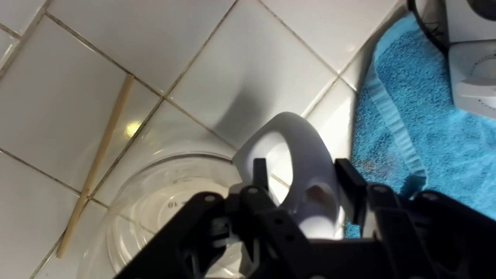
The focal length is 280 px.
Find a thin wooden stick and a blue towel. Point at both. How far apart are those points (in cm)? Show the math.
Thin wooden stick: at (130, 78), depth ≈ 23.3 cm
Blue towel: at (424, 142), depth ≈ 29.3 cm
Offset in the image plane ≈ 28.3 cm
Depth offset = 29.3 - 23.3 = 6.0 cm
Straight-line distance = √(offset in the image plane² + depth offset²) = √(28.3² + 6.0²) = 28.9 cm
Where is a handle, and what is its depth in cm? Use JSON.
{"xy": [310, 202], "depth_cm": 15.0}
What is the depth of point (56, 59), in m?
0.22
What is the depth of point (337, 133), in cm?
28.0
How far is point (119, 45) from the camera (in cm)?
22.5
